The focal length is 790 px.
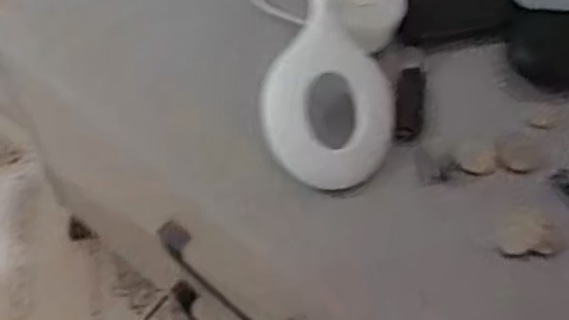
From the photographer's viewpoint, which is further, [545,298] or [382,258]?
[382,258]

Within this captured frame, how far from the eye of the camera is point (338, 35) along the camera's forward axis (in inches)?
19.04

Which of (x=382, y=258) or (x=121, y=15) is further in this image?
(x=382, y=258)

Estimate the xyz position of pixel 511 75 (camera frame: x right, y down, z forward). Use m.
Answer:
(0.145, -0.055, 0.518)

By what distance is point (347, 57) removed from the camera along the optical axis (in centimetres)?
48.4

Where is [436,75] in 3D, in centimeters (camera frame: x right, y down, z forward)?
(9.6, -5.5, 50.8)

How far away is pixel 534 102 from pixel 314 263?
0.204 metres

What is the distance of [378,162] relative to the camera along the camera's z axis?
48.0 centimetres

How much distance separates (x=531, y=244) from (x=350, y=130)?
0.403 ft

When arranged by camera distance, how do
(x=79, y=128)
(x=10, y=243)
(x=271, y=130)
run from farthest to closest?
(x=10, y=243) > (x=79, y=128) > (x=271, y=130)

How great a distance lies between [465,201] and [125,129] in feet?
0.731

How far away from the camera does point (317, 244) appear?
60.7cm

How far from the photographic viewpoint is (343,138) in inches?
18.65

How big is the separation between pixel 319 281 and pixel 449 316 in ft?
0.366

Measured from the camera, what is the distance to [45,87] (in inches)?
20.72

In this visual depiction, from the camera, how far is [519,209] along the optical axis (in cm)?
48.4

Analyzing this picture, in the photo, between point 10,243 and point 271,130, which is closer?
point 271,130

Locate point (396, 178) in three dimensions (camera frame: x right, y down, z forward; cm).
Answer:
(7.4, 1.2, 53.6)

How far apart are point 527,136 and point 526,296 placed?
0.096m

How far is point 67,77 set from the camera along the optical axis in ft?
1.697

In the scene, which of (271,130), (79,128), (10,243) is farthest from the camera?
(10,243)

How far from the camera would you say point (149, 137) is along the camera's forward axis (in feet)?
1.702

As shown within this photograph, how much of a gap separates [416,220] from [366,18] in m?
0.139
